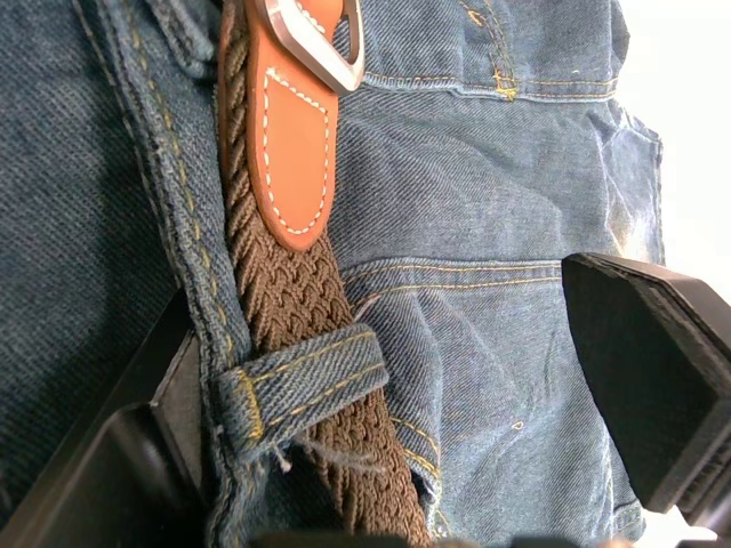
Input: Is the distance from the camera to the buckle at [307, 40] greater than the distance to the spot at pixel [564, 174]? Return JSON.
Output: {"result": false}
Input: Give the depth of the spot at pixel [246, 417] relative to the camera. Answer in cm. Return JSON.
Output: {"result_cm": 6.5}
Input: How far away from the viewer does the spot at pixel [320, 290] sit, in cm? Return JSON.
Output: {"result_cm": 8.8}
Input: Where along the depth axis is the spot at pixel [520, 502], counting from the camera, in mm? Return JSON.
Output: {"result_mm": 171}
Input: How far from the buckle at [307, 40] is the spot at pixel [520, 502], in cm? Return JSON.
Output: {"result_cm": 17.3}
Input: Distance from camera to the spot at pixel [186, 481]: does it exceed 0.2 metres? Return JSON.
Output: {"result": false}
